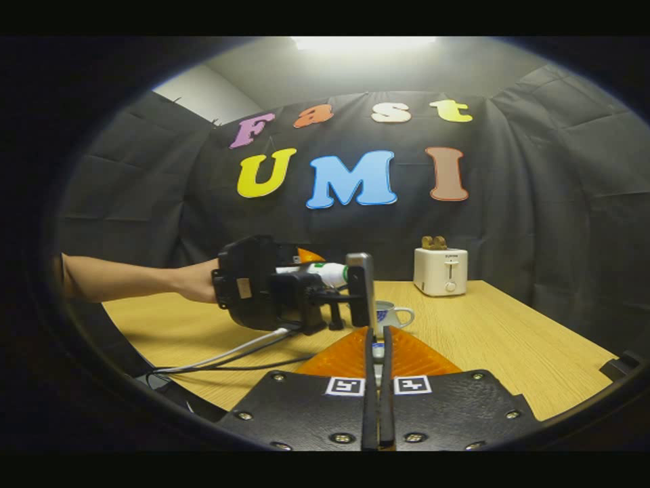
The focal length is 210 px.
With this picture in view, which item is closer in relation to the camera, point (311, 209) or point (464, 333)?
point (464, 333)

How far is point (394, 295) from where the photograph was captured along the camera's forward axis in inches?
22.41

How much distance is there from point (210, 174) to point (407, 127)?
3.367 ft

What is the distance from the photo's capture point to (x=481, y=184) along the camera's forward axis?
61.7 cm

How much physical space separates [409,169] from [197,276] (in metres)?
0.794

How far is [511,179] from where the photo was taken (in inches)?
21.69

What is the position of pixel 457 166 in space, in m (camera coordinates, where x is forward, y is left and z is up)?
(0.650, -0.517, 0.383)

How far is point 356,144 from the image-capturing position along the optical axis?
77.1 cm

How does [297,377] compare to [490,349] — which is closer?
[297,377]

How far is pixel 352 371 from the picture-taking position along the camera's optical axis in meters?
0.078

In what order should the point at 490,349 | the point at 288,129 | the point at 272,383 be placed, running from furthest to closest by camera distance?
the point at 288,129 > the point at 490,349 > the point at 272,383

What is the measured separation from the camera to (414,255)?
2.376 feet

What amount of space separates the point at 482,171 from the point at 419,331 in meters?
0.781

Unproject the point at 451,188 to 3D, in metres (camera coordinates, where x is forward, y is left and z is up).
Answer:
(0.664, -0.482, 0.265)

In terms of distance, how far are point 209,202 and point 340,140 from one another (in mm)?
726

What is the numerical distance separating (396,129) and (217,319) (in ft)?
3.285

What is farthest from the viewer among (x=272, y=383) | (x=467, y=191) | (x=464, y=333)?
(x=467, y=191)

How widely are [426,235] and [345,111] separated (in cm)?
77.9

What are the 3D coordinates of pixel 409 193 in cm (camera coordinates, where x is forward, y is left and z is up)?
(71.8, -31.2, 22.6)

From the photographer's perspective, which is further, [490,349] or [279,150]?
[279,150]

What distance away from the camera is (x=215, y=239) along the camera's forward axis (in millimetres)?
923

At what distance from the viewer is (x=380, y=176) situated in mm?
746

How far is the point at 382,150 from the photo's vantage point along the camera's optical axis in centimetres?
74.2
